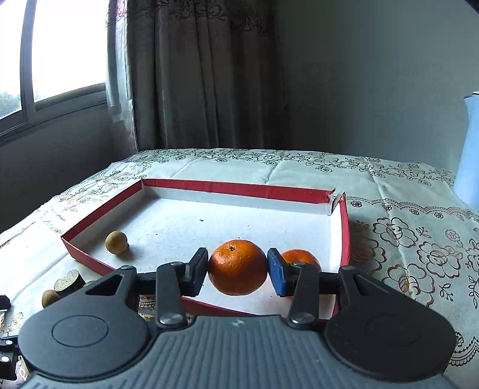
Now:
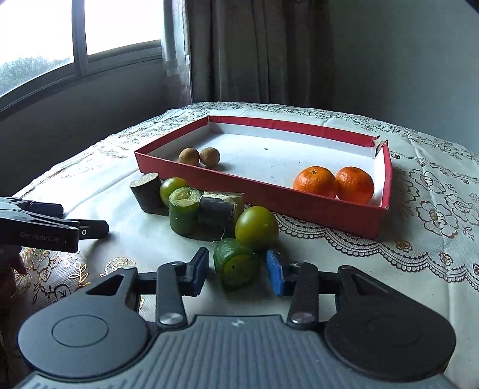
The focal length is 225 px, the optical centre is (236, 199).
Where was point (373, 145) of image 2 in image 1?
[328, 201]
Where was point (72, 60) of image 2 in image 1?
[20, 108]
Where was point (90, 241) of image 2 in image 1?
hidden
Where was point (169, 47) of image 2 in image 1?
[113, 91]
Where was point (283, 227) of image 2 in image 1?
hidden
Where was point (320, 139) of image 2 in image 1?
[265, 200]
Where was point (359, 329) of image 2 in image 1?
on the gripper
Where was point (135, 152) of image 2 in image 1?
[62, 237]
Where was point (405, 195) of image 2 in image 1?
[368, 263]
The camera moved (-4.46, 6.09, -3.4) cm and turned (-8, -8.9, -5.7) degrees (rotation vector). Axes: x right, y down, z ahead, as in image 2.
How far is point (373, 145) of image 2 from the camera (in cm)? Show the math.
In image 1: (328, 201)
Lens distortion: too large to triangulate
Depth ≈ 28.8 cm
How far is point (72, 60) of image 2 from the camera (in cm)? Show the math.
In image 1: (20, 108)
Lens distortion: too large to triangulate
Depth ≈ 60.8 cm
